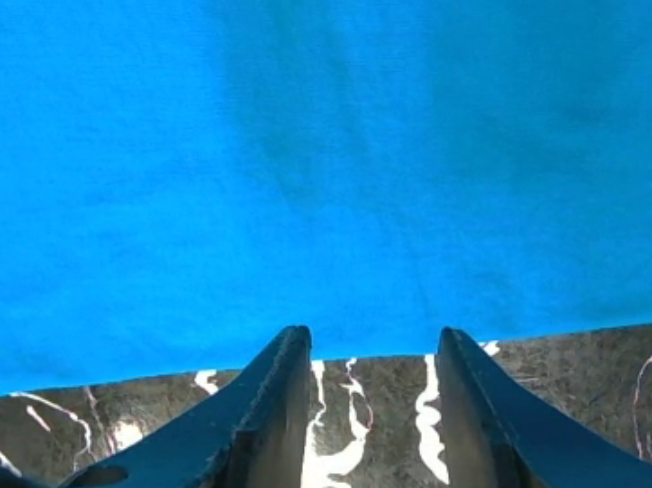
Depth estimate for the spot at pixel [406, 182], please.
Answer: about 176 mm
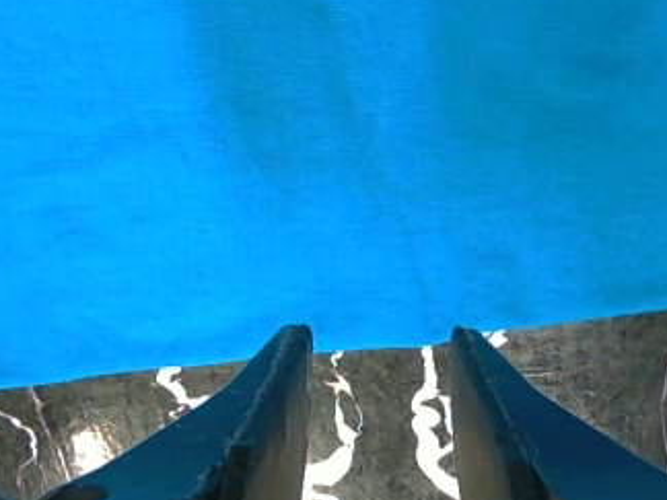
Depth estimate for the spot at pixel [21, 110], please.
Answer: about 180 mm
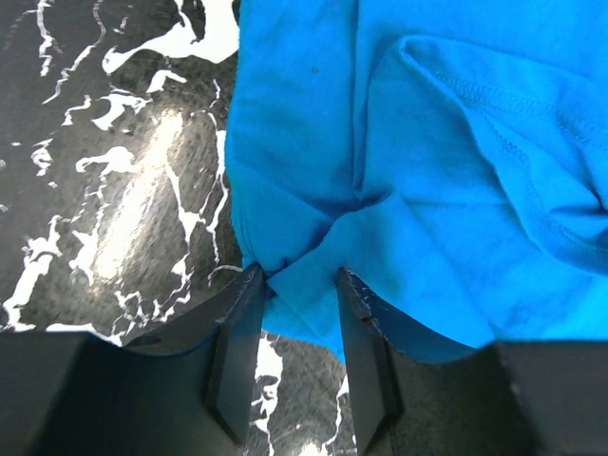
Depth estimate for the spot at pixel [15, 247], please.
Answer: about 141 mm
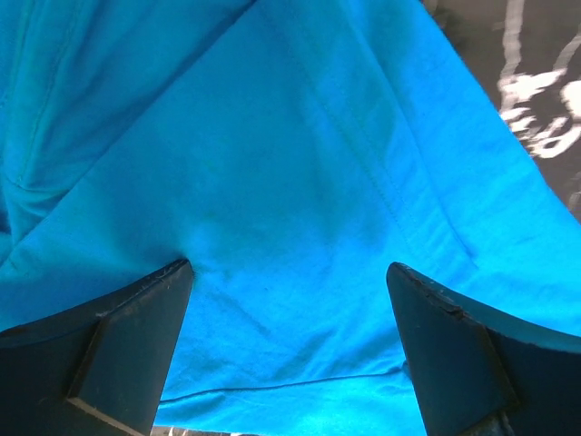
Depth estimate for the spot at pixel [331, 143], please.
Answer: about 134 mm
